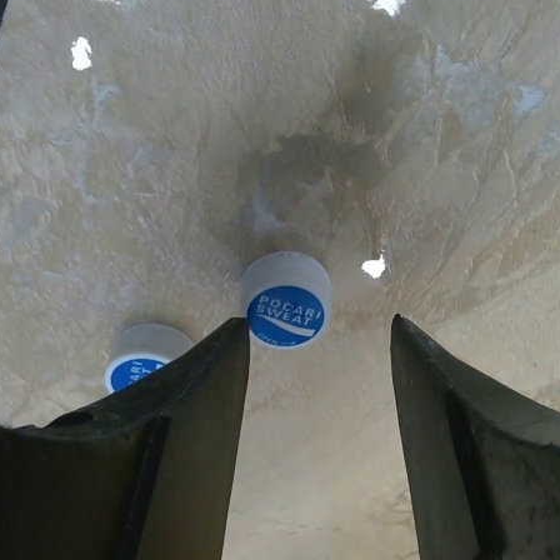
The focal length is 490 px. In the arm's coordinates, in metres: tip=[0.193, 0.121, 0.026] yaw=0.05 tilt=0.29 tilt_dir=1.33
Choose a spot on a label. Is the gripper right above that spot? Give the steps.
Label: pixel (285, 315)
Where the gripper would land: (316, 317)
Gap right in the picture ≈ -0.010 m
Gap up in the picture ≈ 0.001 m
Picture right, in the arm's axes = (cos(yaw), sin(yaw)) = (cos(0.05), sin(0.05)) = (0.999, 0.050)
Picture up, in the arm's axes = (-sin(yaw), cos(yaw)) = (-0.050, 0.999)
Move = gap right · picture right + gap up · picture up = -0.010 · (0.999, 0.050) + 0.001 · (-0.050, 0.999) = (-0.010, 0.000) m
Target = tip + move = (0.193, 0.121) + (-0.010, 0.000) = (0.183, 0.121) m
Length of the move = √((-0.010)² + 0.000²) = 0.010 m
Lined up (within 0.02 m)? 0.010 < 0.02, so yes
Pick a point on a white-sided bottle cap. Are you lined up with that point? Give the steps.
White-sided bottle cap: pixel (285, 285)
Where the gripper would land: (316, 317)
Gap right in the picture ≈ -0.009 m
Gap up in the picture ≈ 0.011 m
Picture right, in the arm's axes = (cos(yaw), sin(yaw)) = (cos(0.05), sin(0.05)) = (0.999, 0.050)
Picture up, in the arm's axes = (-sin(yaw), cos(yaw)) = (-0.050, 0.999)
Move = gap right · picture right + gap up · picture up = -0.009 · (0.999, 0.050) + 0.011 · (-0.050, 0.999) = (-0.010, 0.011) m
Target = tip + move = (0.193, 0.121) + (-0.010, 0.011) = (0.183, 0.132) m
Length of the move = √((-0.010)² + 0.011²) = 0.015 m
Lined up (within 0.02 m)? 0.015 < 0.02, so yes
